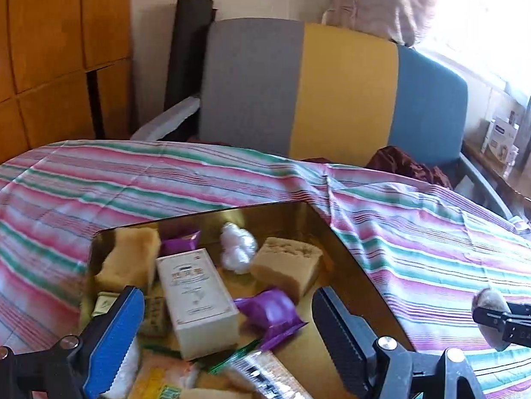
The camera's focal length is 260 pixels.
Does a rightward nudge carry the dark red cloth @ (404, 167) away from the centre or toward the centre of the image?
Away from the centre

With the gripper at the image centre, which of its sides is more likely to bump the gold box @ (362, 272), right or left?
Right

